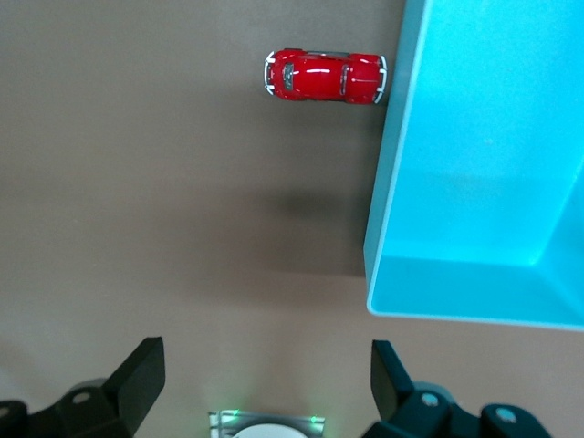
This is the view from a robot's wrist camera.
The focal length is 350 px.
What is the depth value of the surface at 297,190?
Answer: About 40.9 cm.
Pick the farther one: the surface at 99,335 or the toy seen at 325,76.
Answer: The surface at 99,335 is deeper.
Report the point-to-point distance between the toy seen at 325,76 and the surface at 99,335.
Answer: Roughly 48.5 cm.
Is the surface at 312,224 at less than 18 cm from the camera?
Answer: no
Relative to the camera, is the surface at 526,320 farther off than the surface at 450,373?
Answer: no
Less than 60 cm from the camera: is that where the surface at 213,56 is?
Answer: yes
